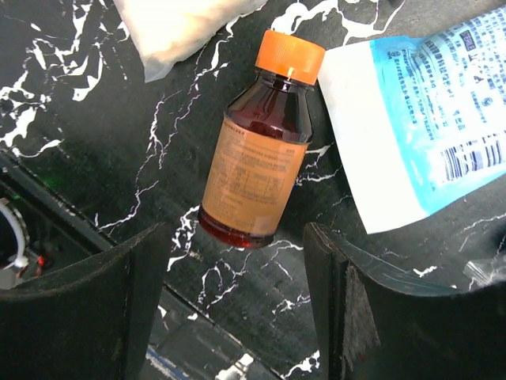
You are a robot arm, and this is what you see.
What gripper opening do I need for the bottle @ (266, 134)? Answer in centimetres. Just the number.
3.9

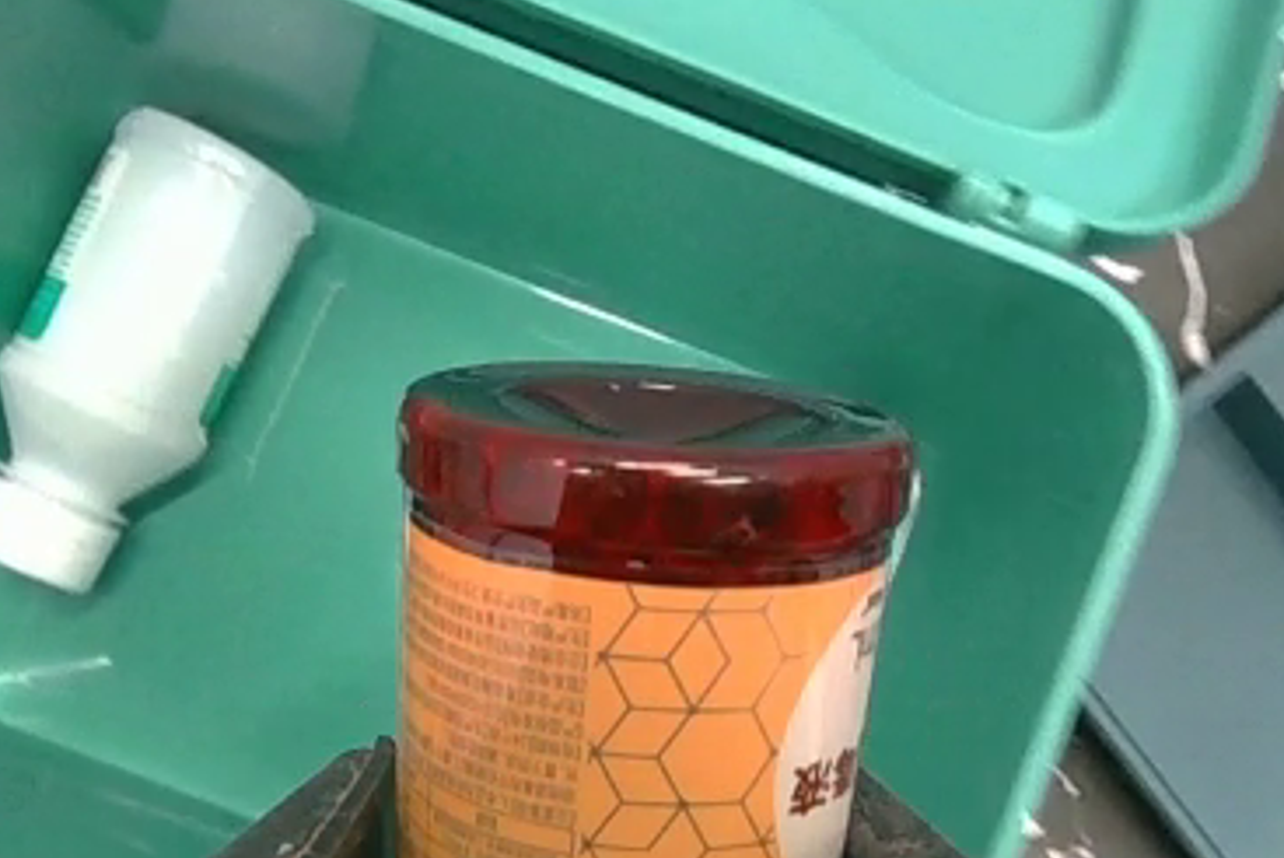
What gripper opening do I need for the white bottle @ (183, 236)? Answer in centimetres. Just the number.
4.1

